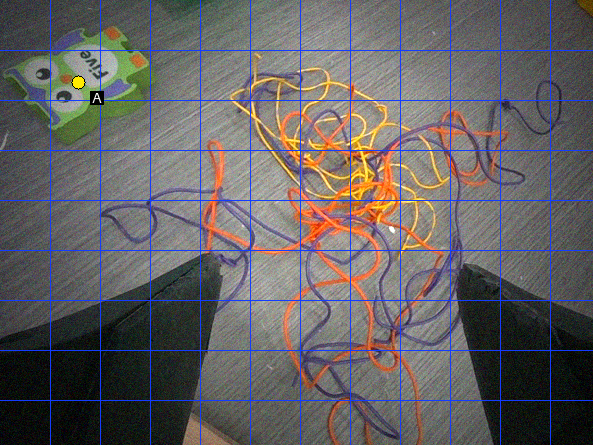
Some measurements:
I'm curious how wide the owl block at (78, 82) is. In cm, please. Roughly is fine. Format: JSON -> {"estimate_cm": 7}
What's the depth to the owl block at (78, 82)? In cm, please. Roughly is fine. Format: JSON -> {"estimate_cm": 23}
